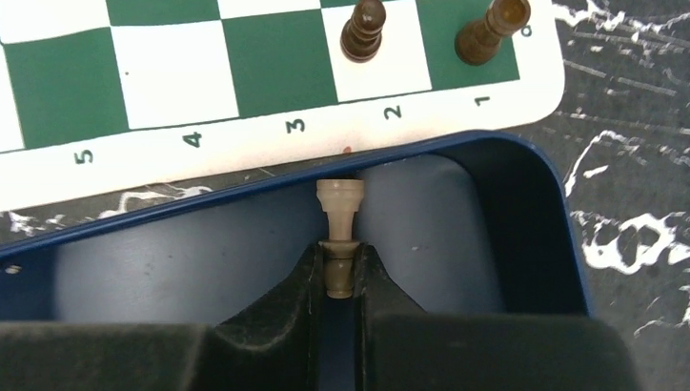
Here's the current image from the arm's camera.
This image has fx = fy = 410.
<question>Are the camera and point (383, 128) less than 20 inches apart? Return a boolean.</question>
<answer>True</answer>
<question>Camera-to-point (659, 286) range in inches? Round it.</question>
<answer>That's 7 inches.</answer>
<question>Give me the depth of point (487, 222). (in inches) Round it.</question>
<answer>Roughly 6 inches.</answer>
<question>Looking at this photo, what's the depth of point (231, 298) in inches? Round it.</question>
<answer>Around 6 inches.</answer>
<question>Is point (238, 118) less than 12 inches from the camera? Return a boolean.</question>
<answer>True</answer>
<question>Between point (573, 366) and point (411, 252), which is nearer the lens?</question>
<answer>Point (573, 366).</answer>
